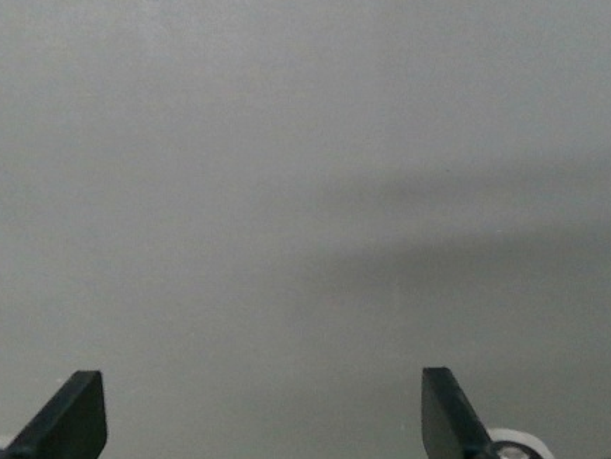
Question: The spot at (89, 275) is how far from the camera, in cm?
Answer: Roughly 57.4 cm from the viewpoint.

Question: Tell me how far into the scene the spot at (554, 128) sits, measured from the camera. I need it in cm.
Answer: Approximately 53.0 cm.

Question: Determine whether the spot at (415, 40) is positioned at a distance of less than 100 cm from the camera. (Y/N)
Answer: Y

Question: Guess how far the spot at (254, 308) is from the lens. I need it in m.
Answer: Somewhere near 0.585 m.

